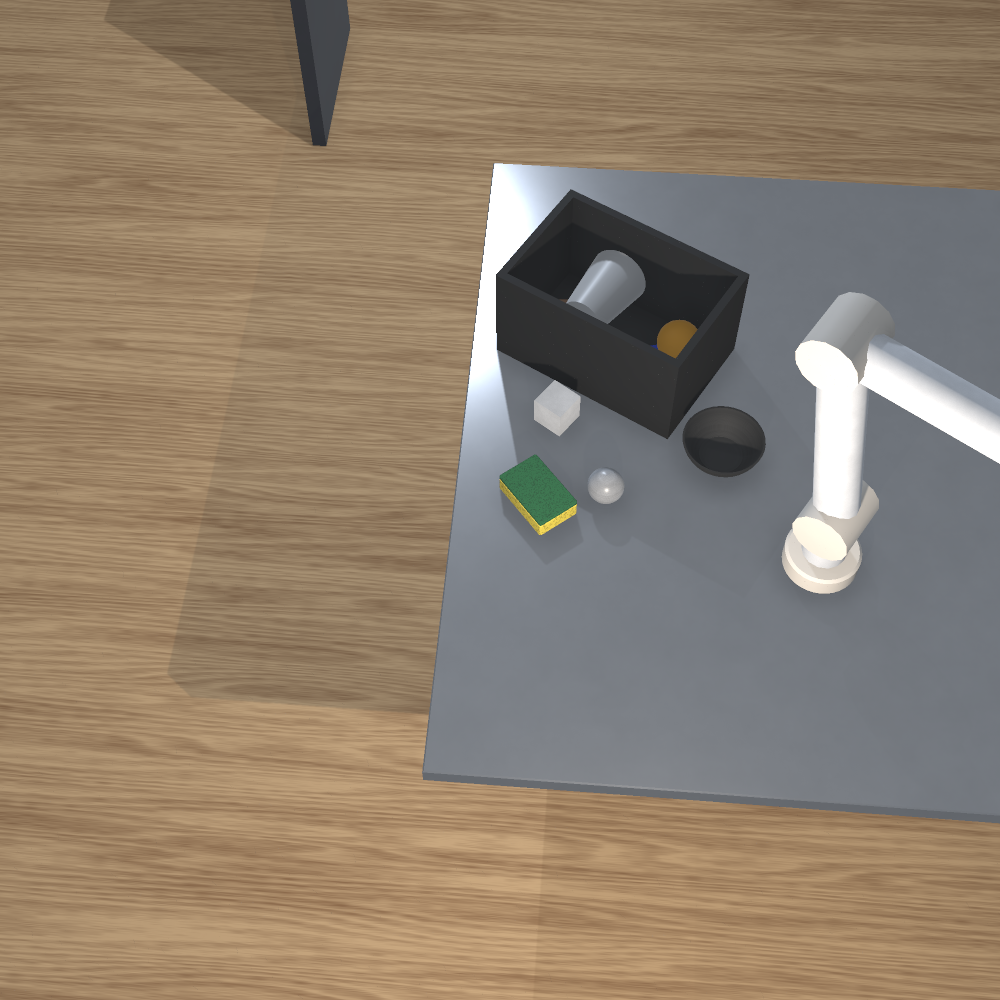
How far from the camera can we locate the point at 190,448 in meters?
3.099

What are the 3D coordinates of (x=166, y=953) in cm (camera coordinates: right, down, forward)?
(-57.9, 78.8, 253.2)

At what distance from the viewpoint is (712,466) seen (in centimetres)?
209.1

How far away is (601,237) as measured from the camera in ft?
7.148

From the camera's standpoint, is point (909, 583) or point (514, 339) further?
point (514, 339)

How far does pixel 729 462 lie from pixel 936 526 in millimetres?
300

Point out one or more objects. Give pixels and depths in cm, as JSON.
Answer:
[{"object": "bowl", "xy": [723, 441], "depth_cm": 211.4}, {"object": "block", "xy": [557, 407], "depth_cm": 209.5}]

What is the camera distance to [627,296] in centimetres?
214.4

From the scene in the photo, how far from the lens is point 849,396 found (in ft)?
5.519

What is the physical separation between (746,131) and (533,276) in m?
1.637

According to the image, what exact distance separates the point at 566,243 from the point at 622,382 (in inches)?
10.62

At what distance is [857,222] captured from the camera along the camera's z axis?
234.5 cm

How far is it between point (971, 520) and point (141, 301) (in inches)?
79.03

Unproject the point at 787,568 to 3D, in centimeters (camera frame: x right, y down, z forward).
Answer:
(39.2, 9.3, 198.7)

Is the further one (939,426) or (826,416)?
(826,416)

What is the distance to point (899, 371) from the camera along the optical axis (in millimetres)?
1610

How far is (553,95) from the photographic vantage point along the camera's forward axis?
366.5 centimetres

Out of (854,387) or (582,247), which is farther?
(582,247)
